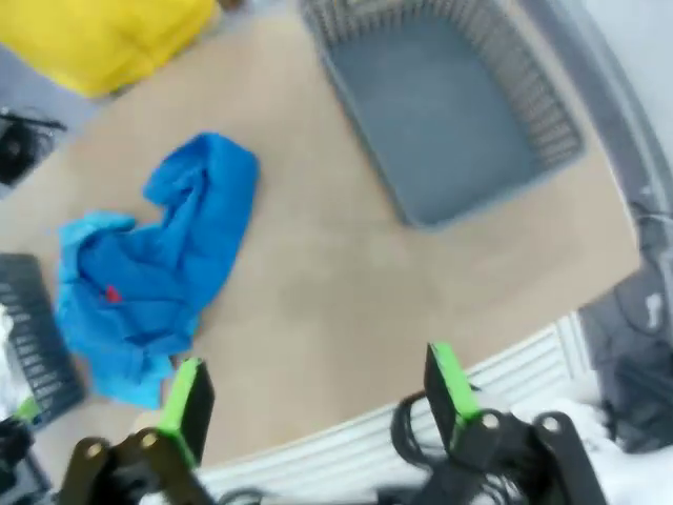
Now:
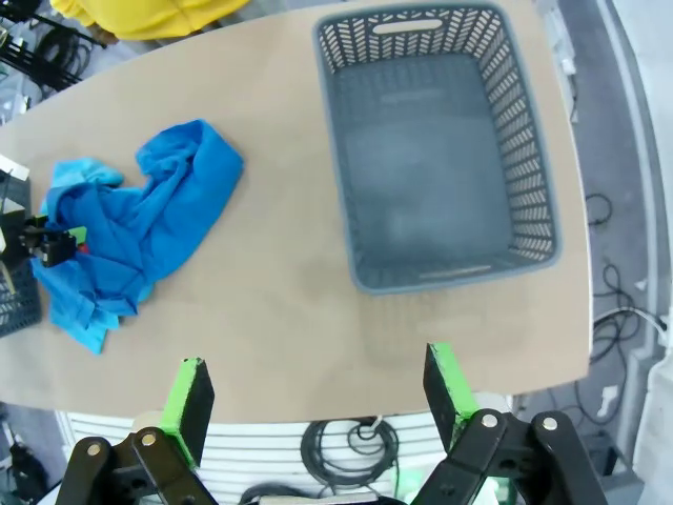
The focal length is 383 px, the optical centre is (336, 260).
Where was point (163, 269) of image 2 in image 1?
[206, 294]
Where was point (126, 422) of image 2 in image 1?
[204, 476]
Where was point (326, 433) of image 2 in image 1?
[413, 416]
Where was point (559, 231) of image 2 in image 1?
[578, 124]
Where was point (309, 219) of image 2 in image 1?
[340, 196]
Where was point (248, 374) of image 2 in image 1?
[325, 373]
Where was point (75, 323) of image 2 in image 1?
[125, 383]
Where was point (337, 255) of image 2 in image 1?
[378, 221]
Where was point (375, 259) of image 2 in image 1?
[417, 213]
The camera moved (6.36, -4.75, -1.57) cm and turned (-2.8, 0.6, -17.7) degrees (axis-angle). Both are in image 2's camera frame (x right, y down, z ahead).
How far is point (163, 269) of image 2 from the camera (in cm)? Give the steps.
Match in image 1: (206, 294)
Lens distortion: too large to triangulate
Estimated depth ≈ 49.9 cm
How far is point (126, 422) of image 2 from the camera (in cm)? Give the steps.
Match in image 1: (204, 476)
Lens distortion: too large to triangulate
Estimated depth ≈ 68.8 cm
